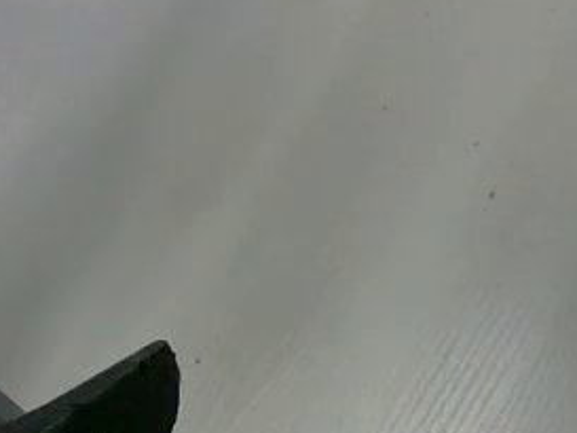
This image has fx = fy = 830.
Q1. depth from camera for the surface at (375,408)
A1. 14.0 inches

Q2. Depth estimate for the surface at (85,41), please.
A2. 20.0 inches

Q3. Please tell me the depth of the surface at (290,262) as seen from the camera.
A3. 15.6 inches

Q4. If I drew a straight line from the surface at (85,41) to the surface at (468,417), how long would it be?
A4. 12.5 inches

